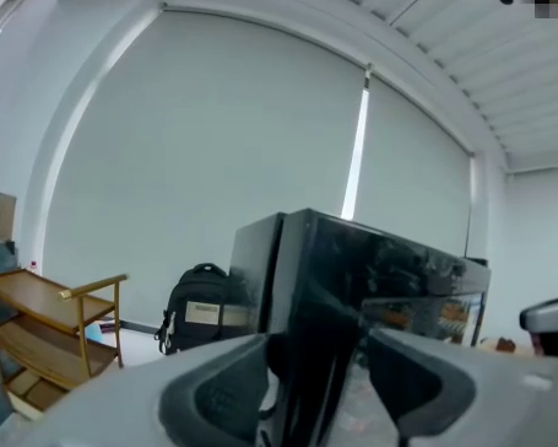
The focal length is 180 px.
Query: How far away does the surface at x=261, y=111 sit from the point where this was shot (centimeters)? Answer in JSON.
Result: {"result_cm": 109.7}
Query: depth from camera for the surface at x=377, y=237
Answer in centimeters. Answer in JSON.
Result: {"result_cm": 8.7}
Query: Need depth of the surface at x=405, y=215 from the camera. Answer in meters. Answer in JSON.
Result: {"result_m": 1.280}
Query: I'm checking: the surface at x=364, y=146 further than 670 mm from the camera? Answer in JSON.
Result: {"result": true}
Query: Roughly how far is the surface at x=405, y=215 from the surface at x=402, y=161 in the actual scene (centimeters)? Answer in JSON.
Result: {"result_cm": 46.5}
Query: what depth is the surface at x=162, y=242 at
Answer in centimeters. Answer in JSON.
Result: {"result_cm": 93.1}
